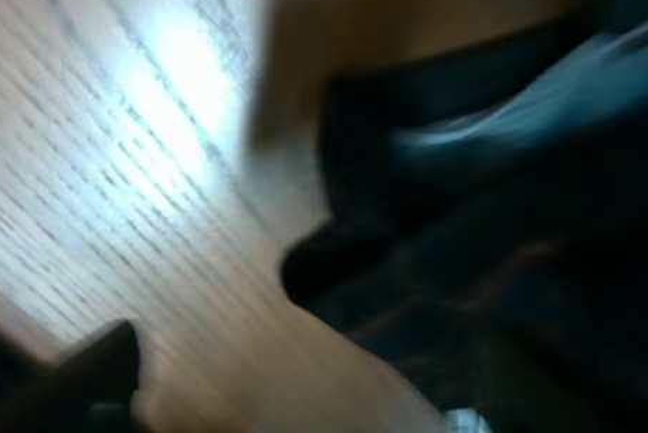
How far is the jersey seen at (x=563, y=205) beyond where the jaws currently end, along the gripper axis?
0.033 m along the approach axis.

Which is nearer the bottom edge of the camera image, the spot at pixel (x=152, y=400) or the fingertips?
The spot at pixel (x=152, y=400) is closer to the bottom edge than the fingertips.

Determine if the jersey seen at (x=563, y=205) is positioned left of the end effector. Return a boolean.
False

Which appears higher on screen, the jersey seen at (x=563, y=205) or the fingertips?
In the picture, the jersey seen at (x=563, y=205) appears higher than the fingertips.

